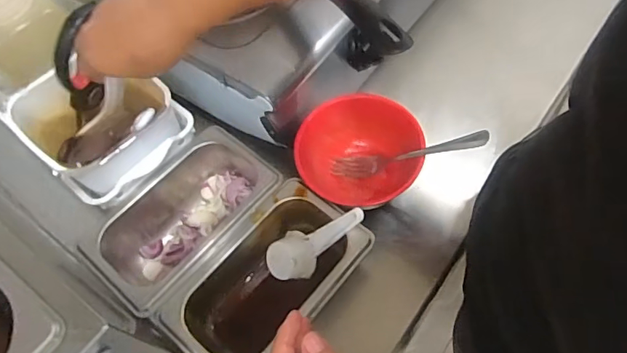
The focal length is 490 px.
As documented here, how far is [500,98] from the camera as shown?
57.4 cm

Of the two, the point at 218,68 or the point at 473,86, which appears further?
the point at 473,86

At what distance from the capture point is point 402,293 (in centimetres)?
78.1

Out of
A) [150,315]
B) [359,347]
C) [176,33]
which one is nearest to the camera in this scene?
[176,33]

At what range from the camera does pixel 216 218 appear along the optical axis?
20.30 inches

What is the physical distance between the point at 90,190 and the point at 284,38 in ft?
0.756

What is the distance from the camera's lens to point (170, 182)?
1.739 feet

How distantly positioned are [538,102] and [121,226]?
1.585ft

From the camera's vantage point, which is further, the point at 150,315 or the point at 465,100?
the point at 465,100

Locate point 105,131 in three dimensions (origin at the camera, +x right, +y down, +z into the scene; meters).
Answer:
(-0.203, -0.046, 0.508)

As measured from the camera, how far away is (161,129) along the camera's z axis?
0.498m

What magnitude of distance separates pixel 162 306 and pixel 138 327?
2.4 centimetres

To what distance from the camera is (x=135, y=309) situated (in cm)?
43.6

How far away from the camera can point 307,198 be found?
0.465 m

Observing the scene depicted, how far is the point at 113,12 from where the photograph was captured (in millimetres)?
360

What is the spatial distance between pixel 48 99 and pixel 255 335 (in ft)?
1.060

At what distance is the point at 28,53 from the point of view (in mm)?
483

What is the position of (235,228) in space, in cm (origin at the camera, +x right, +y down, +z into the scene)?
(-6.9, 4.7, 45.7)

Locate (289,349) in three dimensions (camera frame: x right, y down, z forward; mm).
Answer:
(-13, 106, 309)

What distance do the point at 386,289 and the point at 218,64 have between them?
0.472m

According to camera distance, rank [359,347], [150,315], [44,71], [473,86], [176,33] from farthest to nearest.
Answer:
[359,347] → [473,86] → [44,71] → [150,315] → [176,33]

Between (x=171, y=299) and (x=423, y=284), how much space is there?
1.541ft

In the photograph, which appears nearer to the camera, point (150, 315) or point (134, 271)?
point (150, 315)
